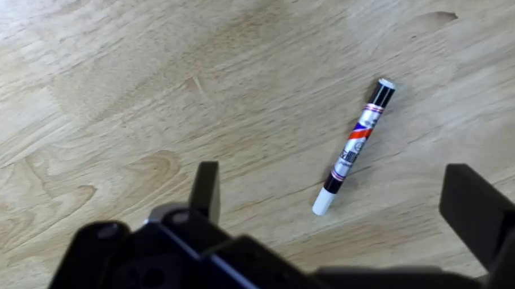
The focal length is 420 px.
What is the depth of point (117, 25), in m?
0.36
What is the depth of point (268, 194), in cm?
41.8
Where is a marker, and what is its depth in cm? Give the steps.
Location: (357, 145)
Endpoints: (318, 215), (388, 81)
Span in pixels = √((388 - 318)² + (215 - 81)²) = 151 px
Actual span ≈ 14.6 cm
Depth = focal length · actual span / span in pixels = 420 · 14.6 / 151 = 40.6 cm
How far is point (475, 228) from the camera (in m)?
0.14
